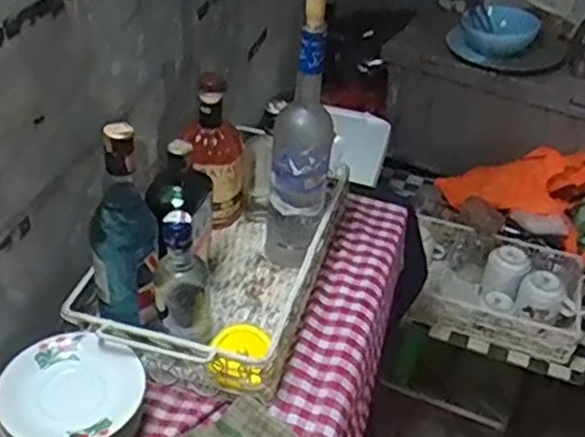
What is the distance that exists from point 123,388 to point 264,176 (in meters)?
0.408

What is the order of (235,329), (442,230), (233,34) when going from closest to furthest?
(235,329) < (233,34) < (442,230)

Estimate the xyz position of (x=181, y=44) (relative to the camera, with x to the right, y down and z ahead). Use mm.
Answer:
(-163, -257, 1063)

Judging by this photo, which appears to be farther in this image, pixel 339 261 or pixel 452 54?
pixel 452 54

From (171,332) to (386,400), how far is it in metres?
1.059

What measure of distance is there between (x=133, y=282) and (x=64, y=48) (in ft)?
0.854

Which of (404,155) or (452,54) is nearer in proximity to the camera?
(452,54)

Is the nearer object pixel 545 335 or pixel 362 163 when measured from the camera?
pixel 545 335

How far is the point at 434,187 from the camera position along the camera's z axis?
167.8 cm

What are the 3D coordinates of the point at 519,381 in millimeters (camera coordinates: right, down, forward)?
(547, 392, 1735)

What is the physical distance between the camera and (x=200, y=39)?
44.65 inches

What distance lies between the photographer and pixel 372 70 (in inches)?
70.15

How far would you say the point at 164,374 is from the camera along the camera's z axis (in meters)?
0.824

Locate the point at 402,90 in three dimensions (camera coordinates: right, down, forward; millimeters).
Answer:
(265, -310, 1756)

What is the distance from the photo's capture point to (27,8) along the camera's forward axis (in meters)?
0.687

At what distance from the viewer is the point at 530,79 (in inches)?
62.24

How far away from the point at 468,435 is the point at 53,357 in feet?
4.140

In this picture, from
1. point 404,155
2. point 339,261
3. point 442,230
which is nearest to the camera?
point 339,261

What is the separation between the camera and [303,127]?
0.870 m

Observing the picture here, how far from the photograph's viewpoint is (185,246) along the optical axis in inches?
29.69

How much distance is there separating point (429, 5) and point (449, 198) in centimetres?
51.2

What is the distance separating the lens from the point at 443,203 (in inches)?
64.91

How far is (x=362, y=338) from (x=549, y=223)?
82.0cm
